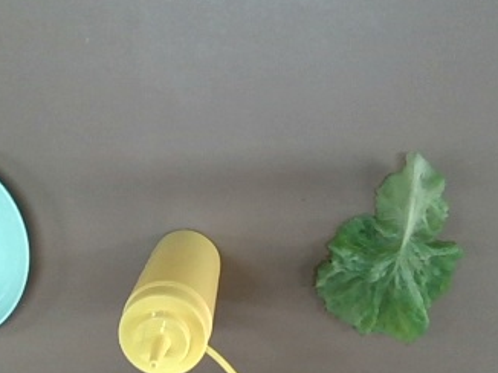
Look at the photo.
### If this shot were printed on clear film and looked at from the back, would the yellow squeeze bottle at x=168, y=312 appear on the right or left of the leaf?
right

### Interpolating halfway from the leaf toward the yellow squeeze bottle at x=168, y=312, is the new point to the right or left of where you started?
left

